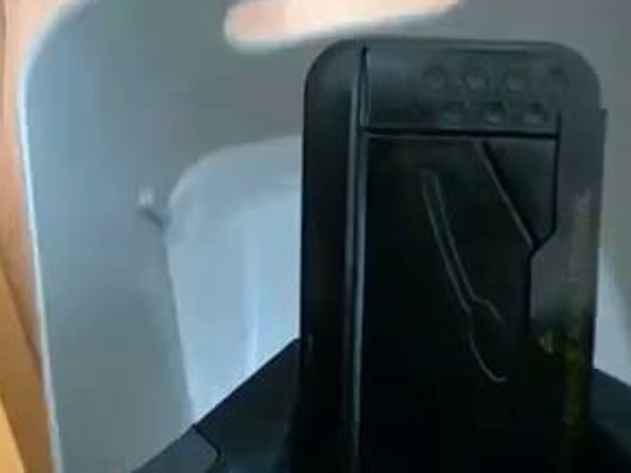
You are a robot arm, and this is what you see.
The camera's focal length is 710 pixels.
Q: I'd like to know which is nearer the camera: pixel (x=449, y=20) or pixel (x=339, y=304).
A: pixel (x=339, y=304)
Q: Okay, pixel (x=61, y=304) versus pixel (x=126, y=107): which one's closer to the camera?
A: pixel (x=61, y=304)
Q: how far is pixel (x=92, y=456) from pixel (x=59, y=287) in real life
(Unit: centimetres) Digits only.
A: 3.2
